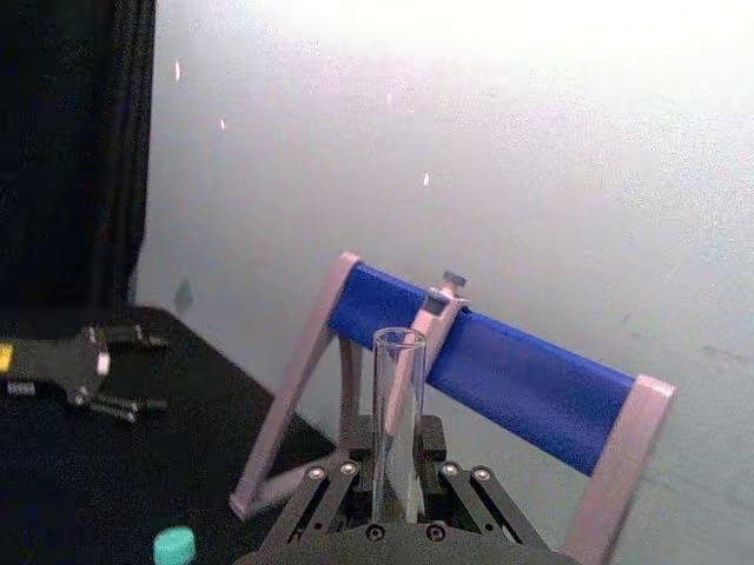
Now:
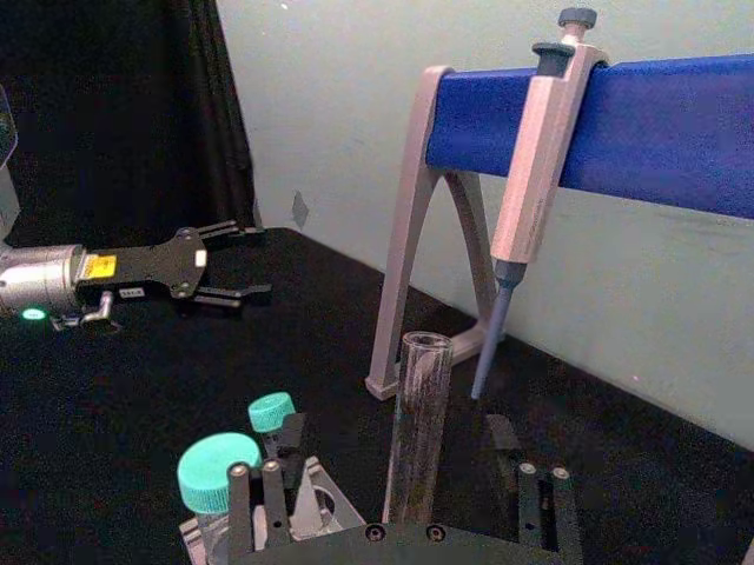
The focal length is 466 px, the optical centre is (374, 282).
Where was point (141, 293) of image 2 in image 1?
[31, 390]
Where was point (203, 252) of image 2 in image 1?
[106, 357]
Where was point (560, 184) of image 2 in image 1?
[426, 381]
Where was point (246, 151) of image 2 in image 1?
[139, 224]
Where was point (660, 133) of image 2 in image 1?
[492, 370]
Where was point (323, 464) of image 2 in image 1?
out of view
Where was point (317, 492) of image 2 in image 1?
out of view
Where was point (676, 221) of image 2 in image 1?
hidden
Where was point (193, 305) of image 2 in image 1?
[86, 413]
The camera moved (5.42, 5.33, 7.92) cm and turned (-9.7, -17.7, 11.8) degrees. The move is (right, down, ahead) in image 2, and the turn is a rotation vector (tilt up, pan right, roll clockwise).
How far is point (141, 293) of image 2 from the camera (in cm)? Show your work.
Match in image 1: (31, 390)
Lens distortion: small
Without the rotation = (31, 390) rotated by (9.7, 17.7, -11.8) degrees = (238, 342)
Disparity in x = 238 - 141 = 97 px
Pixels from centre = 238 - 374 = -136 px
Depth = (focal length * move right - pixels from centre * move ahead) / disparity = (466 * 5.42 - (-136) * 7.92) / 97 = (2525.72 - (-1077.12)) / 97 = 3602.84 / 97 = 37.1 cm
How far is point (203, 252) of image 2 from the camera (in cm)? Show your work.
Match in image 1: (106, 357)
Lens distortion: small
Without the rotation = (106, 357) rotated by (9.7, 17.7, -11.8) degrees = (286, 306)
Disparity in x = 286 - 203 = 83 px
Pixels from centre = 286 - 374 = -88 px
Depth = (focal length * move right - pixels from centre * move ahead) / disparity = (466 * 5.42 - (-88) * 7.92) / 83 = (2525.72 - (-696.96)) / 83 = 3222.68 / 83 = 38.8 cm
